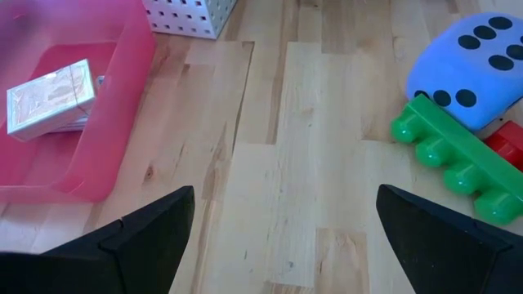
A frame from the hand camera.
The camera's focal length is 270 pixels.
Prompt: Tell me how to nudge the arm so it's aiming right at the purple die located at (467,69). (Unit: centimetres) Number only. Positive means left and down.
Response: (-15.4, -4.4)

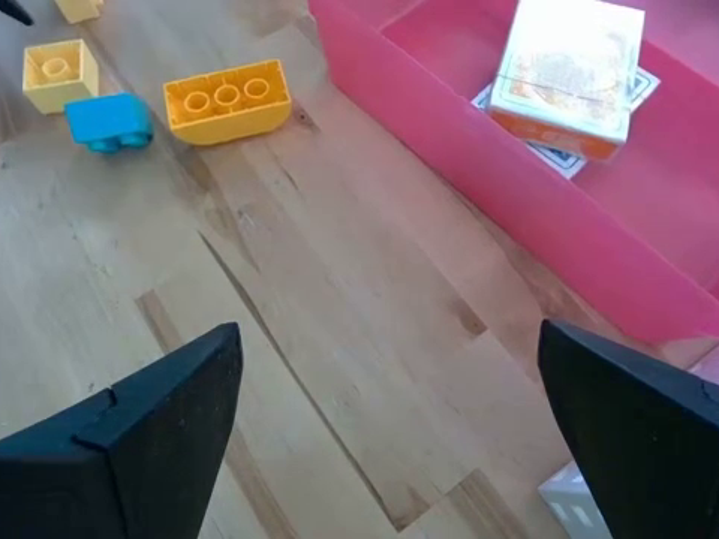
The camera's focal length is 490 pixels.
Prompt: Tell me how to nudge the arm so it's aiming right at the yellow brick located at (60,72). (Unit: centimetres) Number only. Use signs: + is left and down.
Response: (17.2, -6.4)

